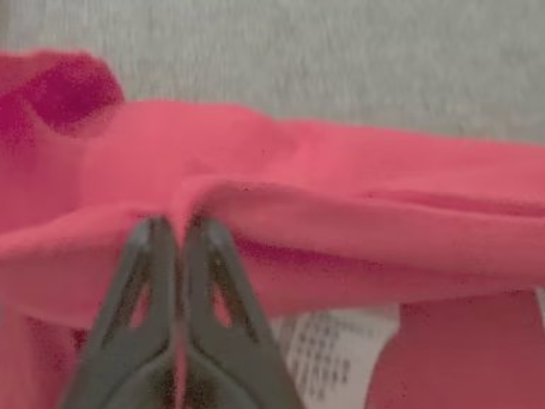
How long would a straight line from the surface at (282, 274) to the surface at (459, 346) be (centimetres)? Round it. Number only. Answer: 5
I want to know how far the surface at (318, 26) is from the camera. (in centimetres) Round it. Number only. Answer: 19
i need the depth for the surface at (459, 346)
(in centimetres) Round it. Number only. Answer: 16
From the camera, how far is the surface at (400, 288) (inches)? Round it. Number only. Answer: 6
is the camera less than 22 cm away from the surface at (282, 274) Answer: yes
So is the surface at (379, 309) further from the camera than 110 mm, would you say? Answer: yes
